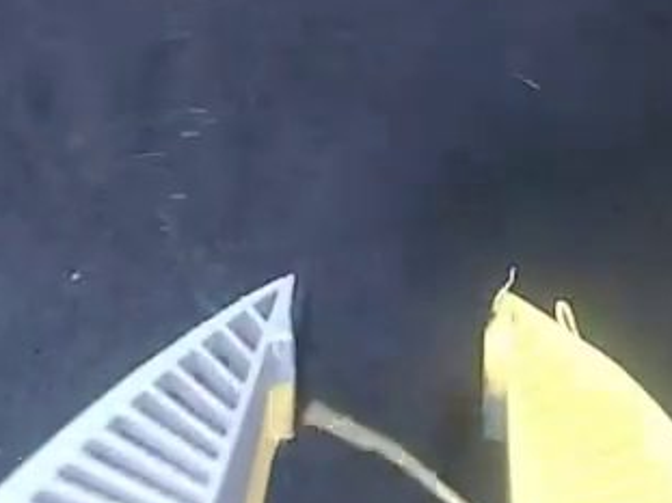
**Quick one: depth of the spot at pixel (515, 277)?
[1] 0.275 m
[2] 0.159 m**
2

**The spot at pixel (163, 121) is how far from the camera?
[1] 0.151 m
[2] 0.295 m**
1

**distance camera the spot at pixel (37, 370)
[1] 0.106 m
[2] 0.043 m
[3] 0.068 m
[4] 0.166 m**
4

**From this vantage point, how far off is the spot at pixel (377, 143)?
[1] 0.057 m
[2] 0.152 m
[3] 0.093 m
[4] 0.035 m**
2

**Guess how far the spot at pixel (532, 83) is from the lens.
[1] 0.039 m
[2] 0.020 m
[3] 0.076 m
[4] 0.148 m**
4

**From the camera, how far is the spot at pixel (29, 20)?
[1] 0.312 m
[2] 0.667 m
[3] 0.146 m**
3

